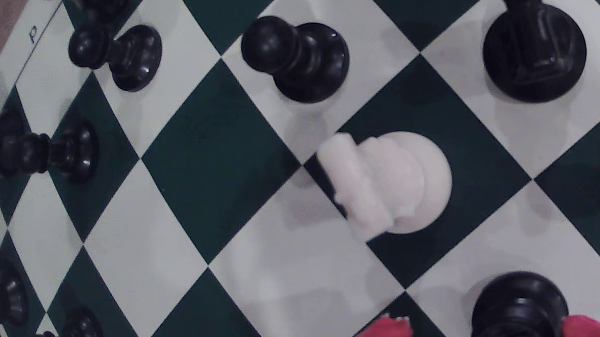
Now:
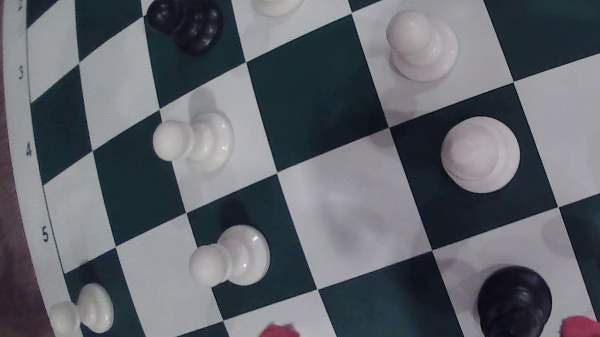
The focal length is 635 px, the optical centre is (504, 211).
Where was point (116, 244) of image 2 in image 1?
out of view
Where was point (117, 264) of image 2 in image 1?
out of view
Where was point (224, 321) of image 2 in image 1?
out of view
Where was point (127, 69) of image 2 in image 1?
out of view
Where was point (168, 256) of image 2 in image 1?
out of view
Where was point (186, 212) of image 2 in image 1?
out of view
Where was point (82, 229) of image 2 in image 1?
out of view
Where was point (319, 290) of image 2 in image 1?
out of view
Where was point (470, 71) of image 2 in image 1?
out of view
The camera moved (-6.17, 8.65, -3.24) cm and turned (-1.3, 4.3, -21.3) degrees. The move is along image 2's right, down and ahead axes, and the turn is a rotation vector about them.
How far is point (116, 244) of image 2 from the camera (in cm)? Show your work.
In image 1: out of view, so can't triangulate
Depth: about 18.3 cm
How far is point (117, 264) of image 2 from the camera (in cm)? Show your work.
In image 1: out of view, so can't triangulate
Depth: about 18.3 cm
